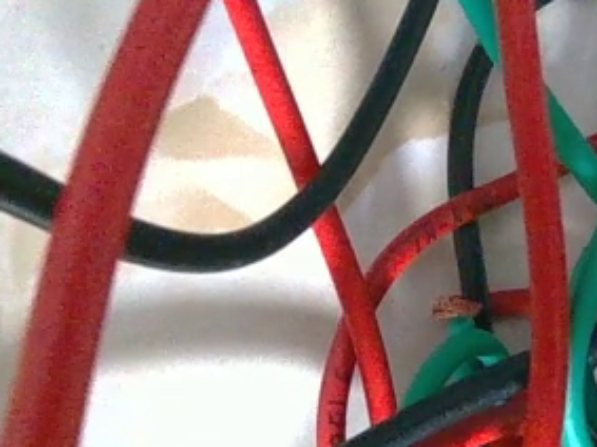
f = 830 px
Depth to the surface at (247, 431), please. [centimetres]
The camera is separated from the surface at (247, 431) by 10.1 centimetres.
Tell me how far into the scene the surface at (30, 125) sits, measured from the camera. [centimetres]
Seen from the camera, the surface at (30, 125) lies at a depth of 10.2 centimetres.
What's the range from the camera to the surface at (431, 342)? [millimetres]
The z-distance from the camera to the surface at (431, 342) is 102 millimetres.
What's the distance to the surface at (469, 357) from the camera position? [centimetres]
Relative to the camera, the surface at (469, 357) sits at a depth of 9.5 centimetres.
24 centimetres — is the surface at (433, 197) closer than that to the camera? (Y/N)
Y
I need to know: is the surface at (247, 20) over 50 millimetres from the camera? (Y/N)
Y
